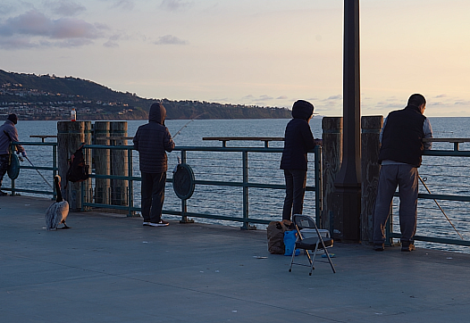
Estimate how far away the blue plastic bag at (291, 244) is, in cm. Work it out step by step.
Endpoints: (289, 230), (291, 256)
True size ≈ 29.1 cm
Size in pixels = sqrt((291 - 289)^2 + (256 - 230)^2) = 26 px
Focal length ≈ 720 px
Depth = focal length * true size / size in pixels = 720 * 29.1 / 26 = 805.8 cm
